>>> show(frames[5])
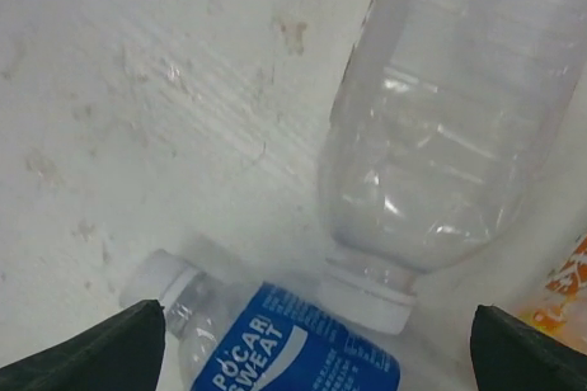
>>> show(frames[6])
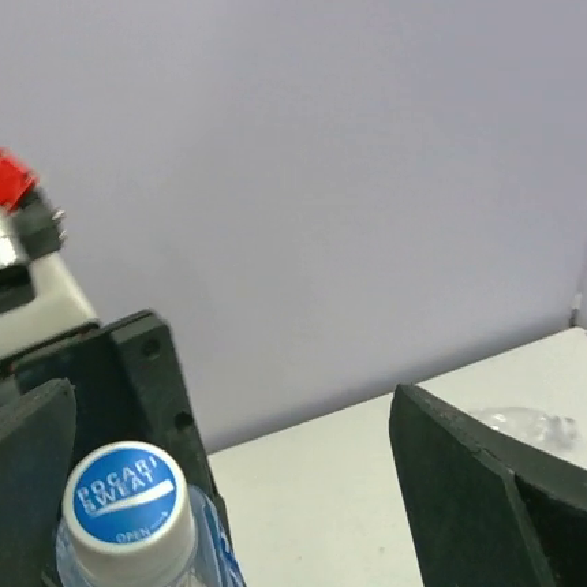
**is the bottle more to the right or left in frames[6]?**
Left.

